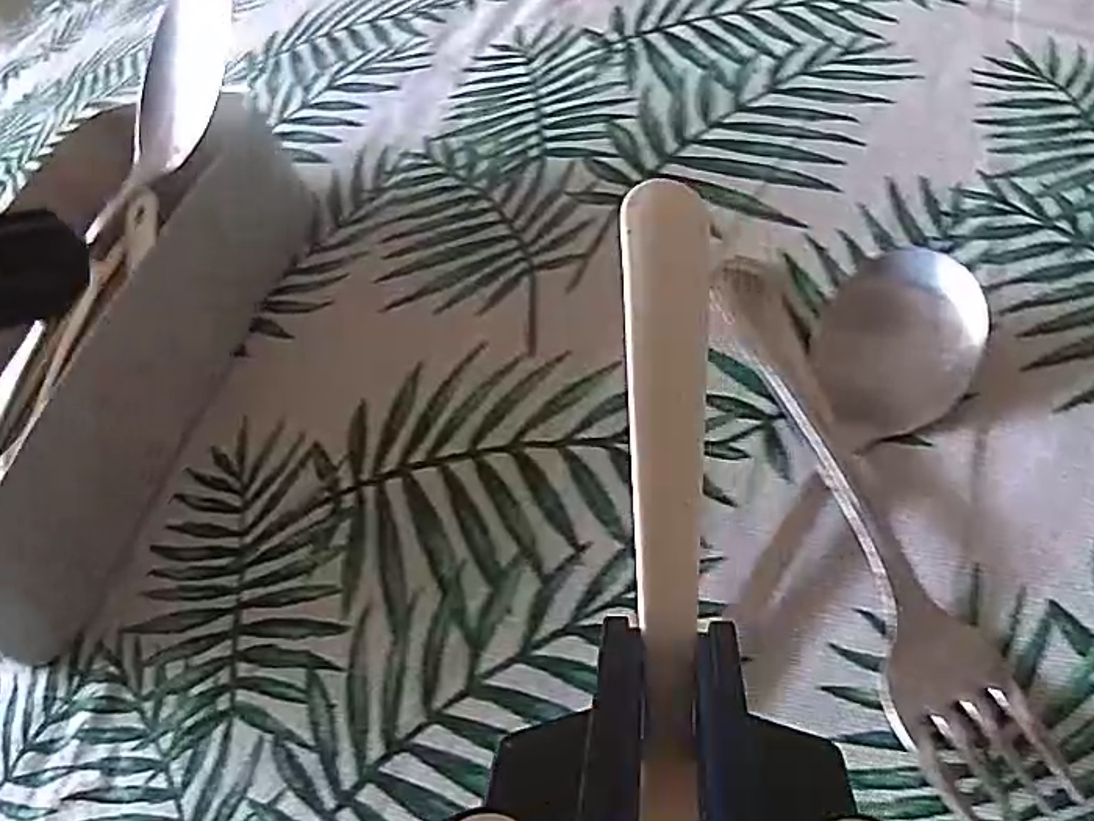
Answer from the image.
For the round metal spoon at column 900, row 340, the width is 46 mm.
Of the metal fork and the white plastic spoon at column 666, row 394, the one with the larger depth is the metal fork.
